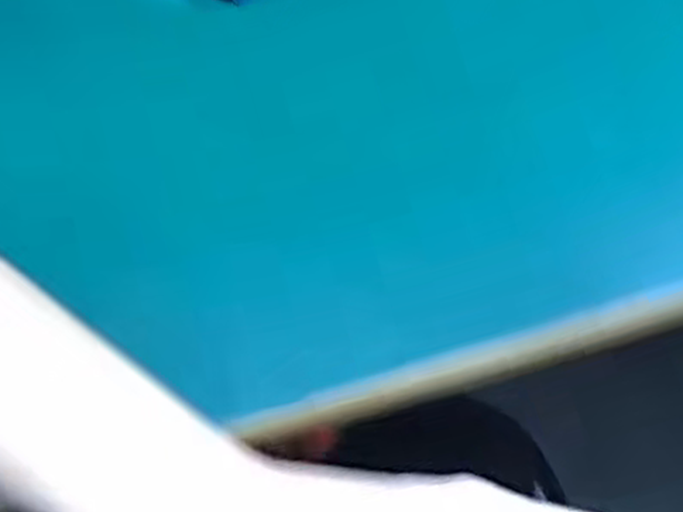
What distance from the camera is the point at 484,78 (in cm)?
54.8

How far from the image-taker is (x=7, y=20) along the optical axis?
1.681 ft

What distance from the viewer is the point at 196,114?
0.541 m

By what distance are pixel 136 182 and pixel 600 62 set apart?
284 millimetres

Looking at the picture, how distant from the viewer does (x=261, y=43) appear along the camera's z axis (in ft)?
1.624

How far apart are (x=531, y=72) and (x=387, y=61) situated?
3.41 inches

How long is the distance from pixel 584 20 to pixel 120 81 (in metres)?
0.257

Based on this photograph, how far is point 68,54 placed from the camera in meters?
0.518

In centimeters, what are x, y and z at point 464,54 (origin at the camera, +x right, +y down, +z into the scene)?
(6.9, -11.4, 53.7)

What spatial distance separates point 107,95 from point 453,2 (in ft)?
0.646

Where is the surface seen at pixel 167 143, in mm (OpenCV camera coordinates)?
(-101, -66, 560)

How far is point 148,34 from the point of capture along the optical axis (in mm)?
497

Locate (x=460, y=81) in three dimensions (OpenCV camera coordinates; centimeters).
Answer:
(6.8, -10.1, 54.9)

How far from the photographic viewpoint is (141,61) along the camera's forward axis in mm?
512

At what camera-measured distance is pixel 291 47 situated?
1.645 ft

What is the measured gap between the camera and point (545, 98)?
0.569 metres
